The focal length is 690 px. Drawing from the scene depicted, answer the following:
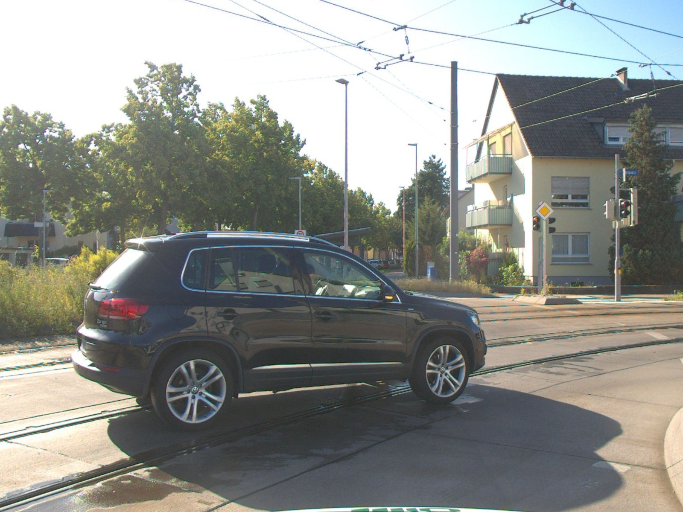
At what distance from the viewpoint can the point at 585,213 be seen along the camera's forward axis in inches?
1391

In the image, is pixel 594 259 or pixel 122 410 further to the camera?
pixel 594 259

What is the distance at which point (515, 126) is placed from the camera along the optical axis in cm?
3771

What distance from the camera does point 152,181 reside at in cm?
4288

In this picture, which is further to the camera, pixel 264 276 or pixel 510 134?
pixel 510 134

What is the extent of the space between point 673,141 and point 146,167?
30425mm

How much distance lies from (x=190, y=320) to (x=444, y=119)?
80.5 feet

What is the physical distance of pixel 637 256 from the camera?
30664 millimetres

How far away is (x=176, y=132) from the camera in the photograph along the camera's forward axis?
45402mm

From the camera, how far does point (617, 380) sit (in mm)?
8417

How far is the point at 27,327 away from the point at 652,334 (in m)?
11.2

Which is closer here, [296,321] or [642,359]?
[296,321]

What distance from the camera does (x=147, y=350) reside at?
19.6ft

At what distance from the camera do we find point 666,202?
30549 millimetres

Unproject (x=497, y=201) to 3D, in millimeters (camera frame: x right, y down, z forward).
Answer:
(8715, -2934, 38292)

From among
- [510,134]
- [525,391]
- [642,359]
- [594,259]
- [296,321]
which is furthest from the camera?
[510,134]

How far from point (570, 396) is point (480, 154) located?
127ft

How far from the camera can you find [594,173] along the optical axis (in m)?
35.4

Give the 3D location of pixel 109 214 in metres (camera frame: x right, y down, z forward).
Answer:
(-19.94, -3.37, 60.29)

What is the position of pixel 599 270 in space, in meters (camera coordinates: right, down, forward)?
(13.46, 0.73, 35.41)

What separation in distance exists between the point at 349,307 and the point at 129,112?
41295 millimetres

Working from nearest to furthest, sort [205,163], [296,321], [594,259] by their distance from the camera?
[296,321]
[594,259]
[205,163]

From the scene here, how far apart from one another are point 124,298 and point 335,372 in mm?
2023
